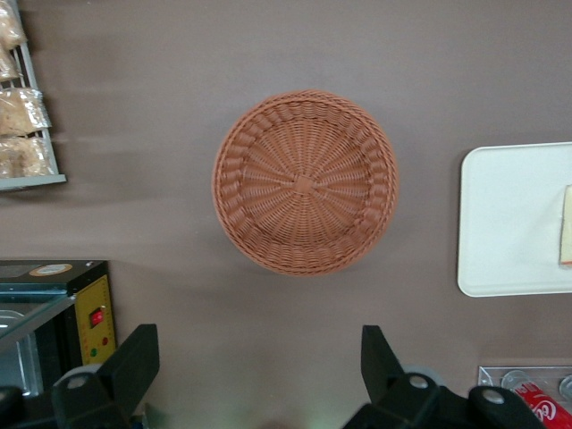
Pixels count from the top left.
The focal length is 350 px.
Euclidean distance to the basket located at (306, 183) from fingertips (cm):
44
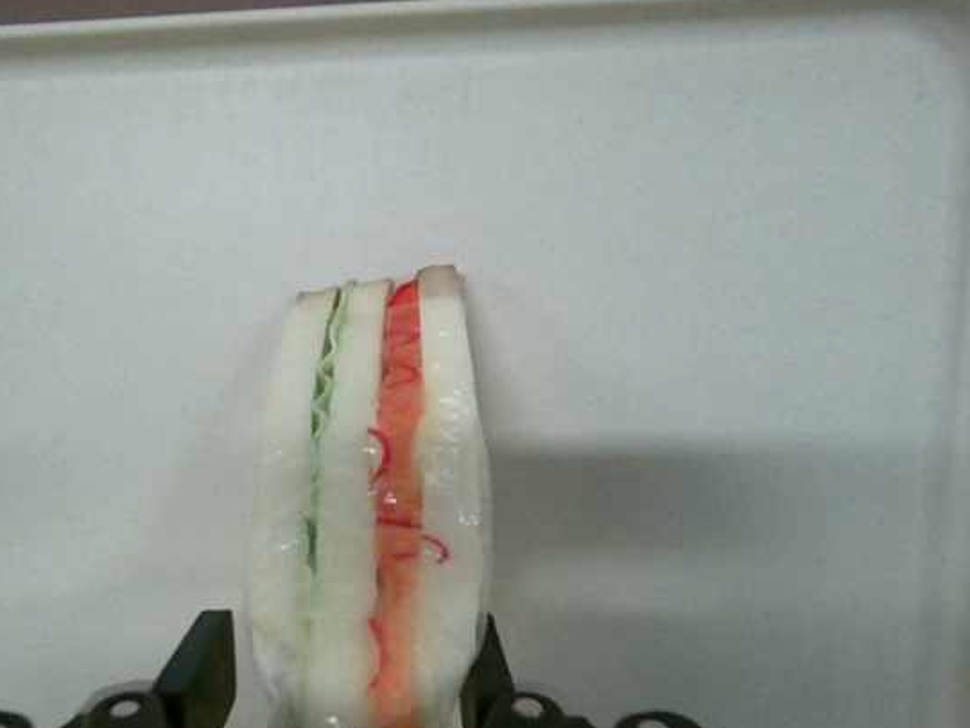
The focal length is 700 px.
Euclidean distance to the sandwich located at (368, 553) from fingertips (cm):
4
